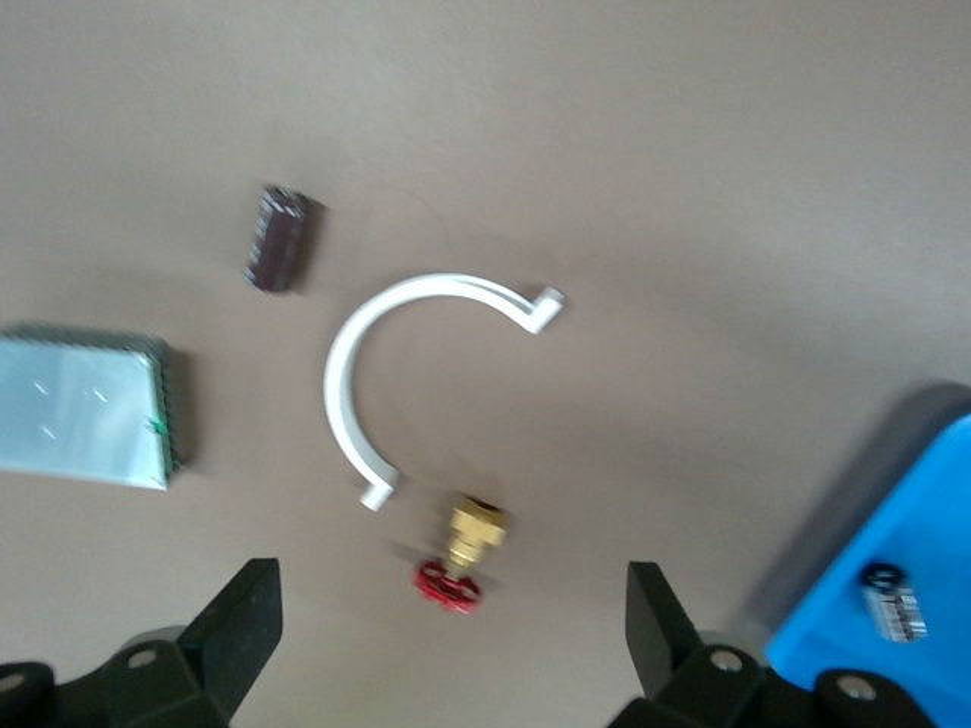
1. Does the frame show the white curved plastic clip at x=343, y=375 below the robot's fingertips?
no
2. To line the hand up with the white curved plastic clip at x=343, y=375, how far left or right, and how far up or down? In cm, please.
8.8 cm to the left; 3.9 cm up
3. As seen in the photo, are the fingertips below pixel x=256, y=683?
no
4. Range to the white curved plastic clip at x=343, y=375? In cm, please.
roughly 39.3 cm
